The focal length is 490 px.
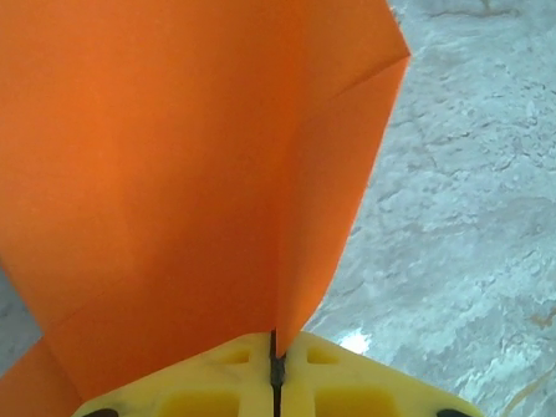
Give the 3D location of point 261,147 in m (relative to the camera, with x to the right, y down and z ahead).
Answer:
(-0.004, -0.016, 0.126)

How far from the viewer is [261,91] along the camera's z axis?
125 mm

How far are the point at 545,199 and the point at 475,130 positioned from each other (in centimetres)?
4.0

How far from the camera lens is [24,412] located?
0.108m

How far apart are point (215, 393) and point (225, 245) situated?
0.056 metres

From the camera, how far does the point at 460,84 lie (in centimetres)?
17.2

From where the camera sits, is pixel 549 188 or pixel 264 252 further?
pixel 549 188

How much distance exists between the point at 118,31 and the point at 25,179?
0.128 feet

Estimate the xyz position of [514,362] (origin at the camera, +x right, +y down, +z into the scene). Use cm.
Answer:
(8.0, 5.2, 17.0)

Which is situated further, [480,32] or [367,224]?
[480,32]

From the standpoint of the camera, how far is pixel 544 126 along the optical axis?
18.8cm

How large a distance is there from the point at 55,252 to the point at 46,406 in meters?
0.035

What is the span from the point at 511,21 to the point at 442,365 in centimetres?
13.1

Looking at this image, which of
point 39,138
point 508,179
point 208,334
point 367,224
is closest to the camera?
point 39,138

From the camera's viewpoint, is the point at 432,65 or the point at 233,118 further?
the point at 432,65

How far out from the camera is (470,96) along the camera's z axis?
0.568ft

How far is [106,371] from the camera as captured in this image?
0.377ft

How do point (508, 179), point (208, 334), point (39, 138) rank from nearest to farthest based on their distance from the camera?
point (39, 138) < point (208, 334) < point (508, 179)

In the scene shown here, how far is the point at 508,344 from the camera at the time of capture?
6.66 inches

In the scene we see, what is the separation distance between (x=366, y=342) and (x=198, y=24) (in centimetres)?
10.0

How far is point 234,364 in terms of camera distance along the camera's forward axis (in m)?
0.078

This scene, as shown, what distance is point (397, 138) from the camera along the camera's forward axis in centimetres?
15.8

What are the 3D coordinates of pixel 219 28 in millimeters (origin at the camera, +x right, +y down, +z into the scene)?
(-15, -45, 119)
